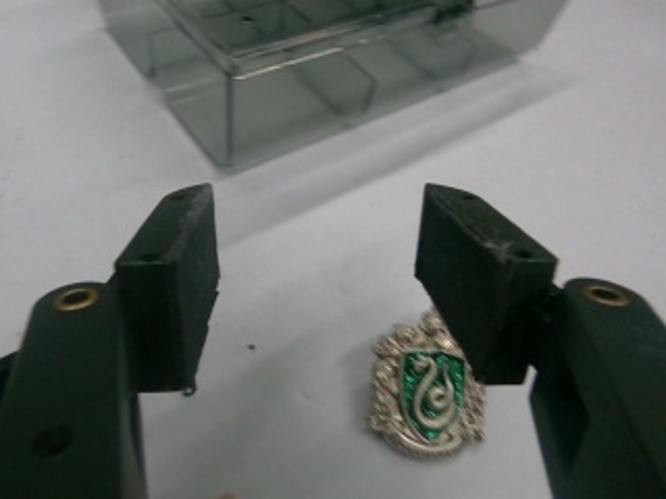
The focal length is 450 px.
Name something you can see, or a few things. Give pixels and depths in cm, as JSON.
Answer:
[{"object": "small silver-and-green crest-shaped badge", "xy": [427, 396], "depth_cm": 12.3}]

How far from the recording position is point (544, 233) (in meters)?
0.181

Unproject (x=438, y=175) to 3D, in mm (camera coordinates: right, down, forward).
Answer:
(42, -30, 188)

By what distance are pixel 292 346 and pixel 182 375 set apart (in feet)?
0.213

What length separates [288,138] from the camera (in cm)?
17.0

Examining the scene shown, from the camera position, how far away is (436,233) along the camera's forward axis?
9.6 cm

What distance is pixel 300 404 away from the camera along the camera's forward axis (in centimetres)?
12.4

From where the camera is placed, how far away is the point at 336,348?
136 mm

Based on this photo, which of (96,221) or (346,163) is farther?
(346,163)

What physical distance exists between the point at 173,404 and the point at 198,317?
5.3 cm

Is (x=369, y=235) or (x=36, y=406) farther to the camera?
(x=369, y=235)

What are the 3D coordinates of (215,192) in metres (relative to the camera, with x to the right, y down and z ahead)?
(-0.043, -0.021, 0.160)

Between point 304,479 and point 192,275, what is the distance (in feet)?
0.227

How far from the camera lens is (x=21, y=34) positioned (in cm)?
19.0

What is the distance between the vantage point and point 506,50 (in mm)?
227

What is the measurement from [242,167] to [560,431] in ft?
0.443

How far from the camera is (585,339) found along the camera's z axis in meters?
0.065

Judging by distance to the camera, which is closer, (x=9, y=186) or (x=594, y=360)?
(x=594, y=360)
